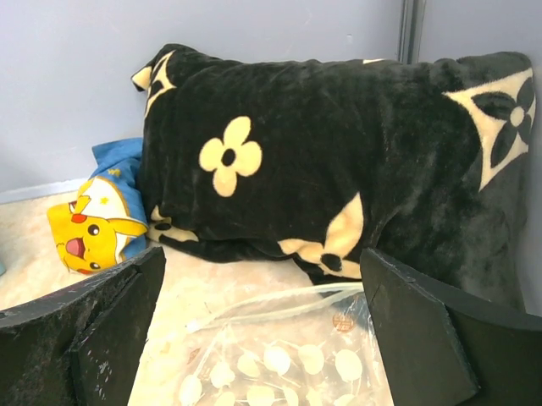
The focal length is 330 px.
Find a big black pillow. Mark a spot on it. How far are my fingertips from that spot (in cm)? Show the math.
Where the fingertips would meet: at (262, 250), depth ≈ 14.9 cm
Big black pillow: at (339, 161), depth ≈ 37.4 cm
Forward = object depth - fingertip depth = 37.4 - 14.9 = 22.5 cm
Right of the fingertips ≈ 8.0 cm
Down from the fingertips ≈ -7.0 cm
Straight-line distance = √(forward² + right² + down²) = √(22.5² + 8.0² + (-7.0)²) = 24.9 cm
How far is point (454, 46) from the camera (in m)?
0.517
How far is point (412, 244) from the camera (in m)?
0.344
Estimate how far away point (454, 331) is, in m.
0.077
